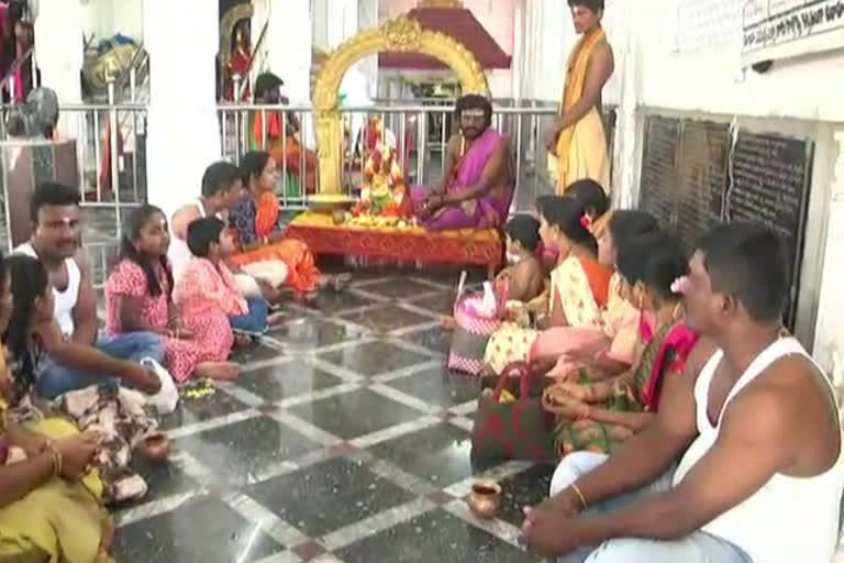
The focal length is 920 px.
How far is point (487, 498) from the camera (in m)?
2.939
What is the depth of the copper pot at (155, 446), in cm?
329.3
